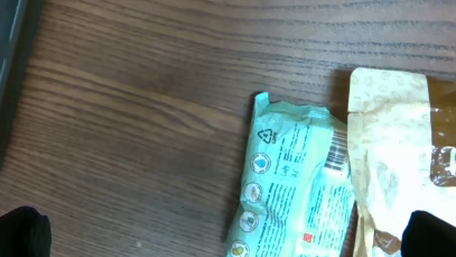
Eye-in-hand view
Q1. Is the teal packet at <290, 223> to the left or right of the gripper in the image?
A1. right

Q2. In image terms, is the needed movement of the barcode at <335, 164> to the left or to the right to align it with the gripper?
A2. left

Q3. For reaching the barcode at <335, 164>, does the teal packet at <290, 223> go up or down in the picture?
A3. up

